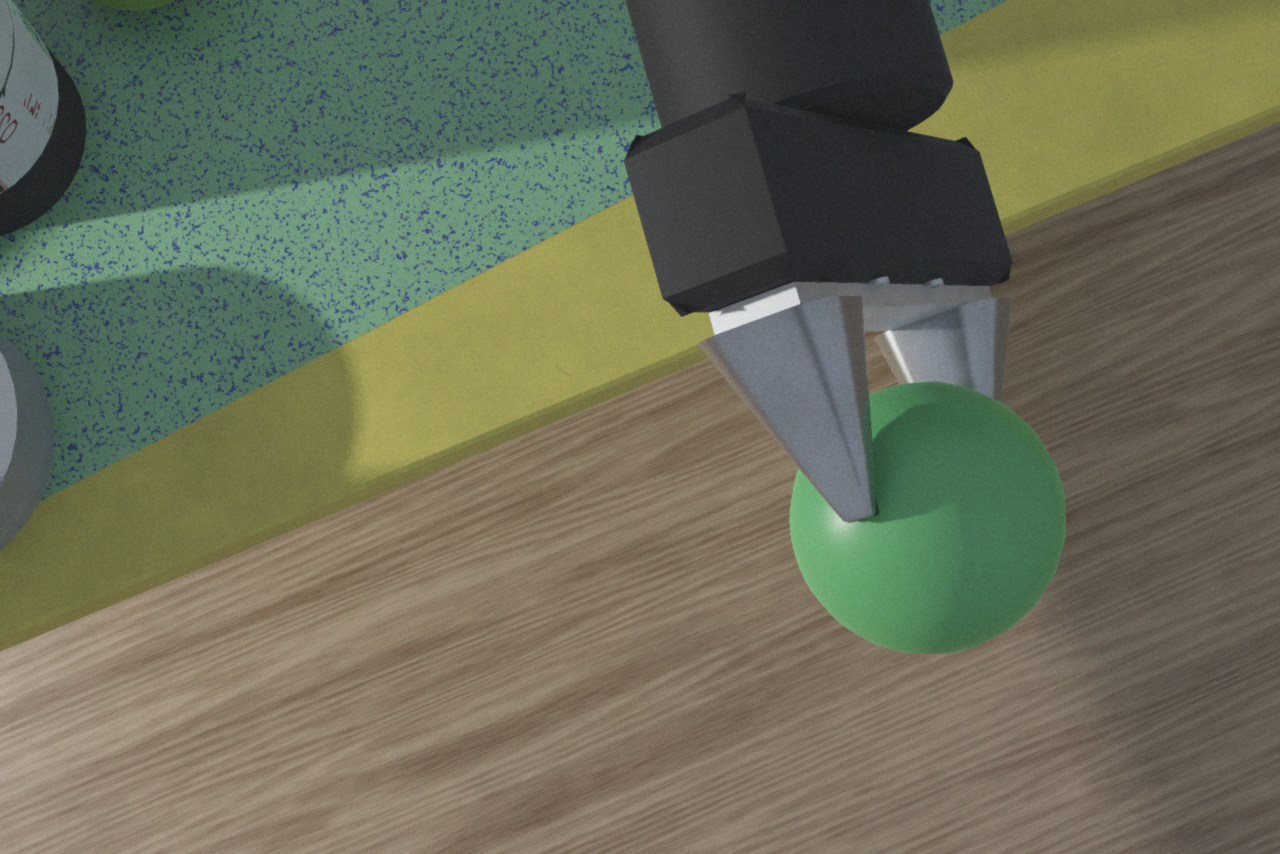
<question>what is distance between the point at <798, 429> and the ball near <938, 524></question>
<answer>0.039 m</answer>
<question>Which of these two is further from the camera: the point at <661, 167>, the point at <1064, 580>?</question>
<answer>the point at <1064, 580></answer>
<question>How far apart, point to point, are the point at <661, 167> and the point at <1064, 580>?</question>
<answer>1.040 m</answer>
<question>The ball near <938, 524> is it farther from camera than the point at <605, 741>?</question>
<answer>no</answer>
